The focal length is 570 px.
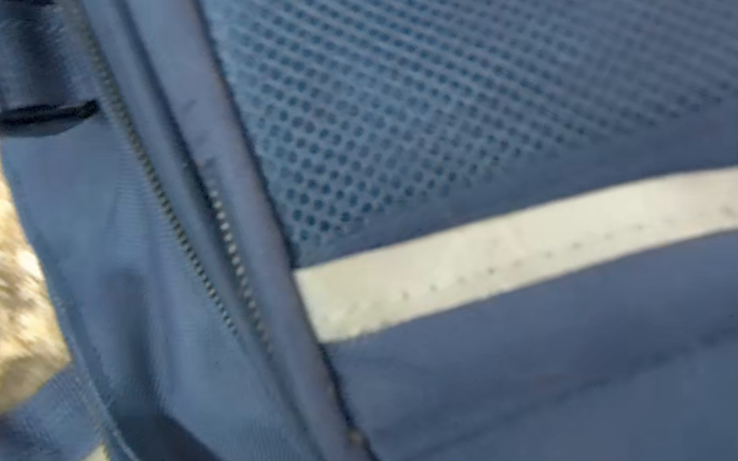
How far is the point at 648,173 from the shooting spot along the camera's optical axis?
0.071 meters

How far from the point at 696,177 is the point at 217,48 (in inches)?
2.48

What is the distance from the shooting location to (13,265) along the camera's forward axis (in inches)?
7.55

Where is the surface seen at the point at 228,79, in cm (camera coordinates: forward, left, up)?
(7.3, 1.8, 1.9)

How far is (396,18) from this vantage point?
0.074m

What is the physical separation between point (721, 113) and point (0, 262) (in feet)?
0.682

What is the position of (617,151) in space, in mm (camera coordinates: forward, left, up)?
(71, -32, 10)

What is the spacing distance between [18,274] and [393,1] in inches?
6.75

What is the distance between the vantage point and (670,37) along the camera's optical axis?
7.2cm

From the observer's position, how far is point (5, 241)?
19.3cm

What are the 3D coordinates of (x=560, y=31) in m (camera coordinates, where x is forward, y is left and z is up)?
(0.073, -0.026, 0.025)

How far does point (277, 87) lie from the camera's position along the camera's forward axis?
2.88 inches

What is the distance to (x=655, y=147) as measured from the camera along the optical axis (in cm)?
7.1

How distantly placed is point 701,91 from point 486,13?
2.9 cm

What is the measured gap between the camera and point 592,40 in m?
0.073

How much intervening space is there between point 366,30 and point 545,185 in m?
0.030

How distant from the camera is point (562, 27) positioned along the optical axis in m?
0.073
